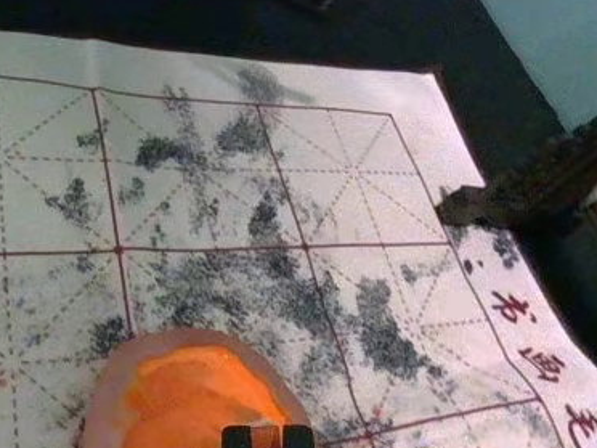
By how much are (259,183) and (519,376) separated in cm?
16.8

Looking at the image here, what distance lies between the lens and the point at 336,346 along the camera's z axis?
11.94 inches

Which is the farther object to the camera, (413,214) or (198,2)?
(198,2)

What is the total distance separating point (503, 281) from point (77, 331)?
0.243 m

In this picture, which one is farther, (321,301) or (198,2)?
(198,2)

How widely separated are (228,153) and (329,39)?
14.7cm

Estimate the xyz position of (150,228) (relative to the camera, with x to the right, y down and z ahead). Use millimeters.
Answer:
(-71, 2, 296)

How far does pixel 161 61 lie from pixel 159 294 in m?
0.153

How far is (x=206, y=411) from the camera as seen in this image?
0.800 feet

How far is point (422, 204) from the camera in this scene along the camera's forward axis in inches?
15.25

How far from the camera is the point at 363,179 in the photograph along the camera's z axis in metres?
0.379

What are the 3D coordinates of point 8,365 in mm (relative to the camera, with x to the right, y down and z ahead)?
(-112, 55, 233)

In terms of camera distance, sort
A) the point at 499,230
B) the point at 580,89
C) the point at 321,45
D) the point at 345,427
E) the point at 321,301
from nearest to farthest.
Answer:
the point at 345,427 → the point at 321,301 → the point at 499,230 → the point at 321,45 → the point at 580,89

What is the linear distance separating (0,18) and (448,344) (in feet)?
0.965

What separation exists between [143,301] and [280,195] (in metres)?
0.104

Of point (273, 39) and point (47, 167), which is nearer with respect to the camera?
point (47, 167)

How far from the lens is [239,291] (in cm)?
29.8

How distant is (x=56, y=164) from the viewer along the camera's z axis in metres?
0.294

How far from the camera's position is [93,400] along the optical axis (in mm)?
229

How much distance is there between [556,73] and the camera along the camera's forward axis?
511 millimetres

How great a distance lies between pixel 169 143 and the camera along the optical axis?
33.2 cm

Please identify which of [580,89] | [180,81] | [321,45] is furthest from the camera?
[580,89]

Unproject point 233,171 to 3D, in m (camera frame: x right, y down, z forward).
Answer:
(-0.035, -0.028, 0.340)
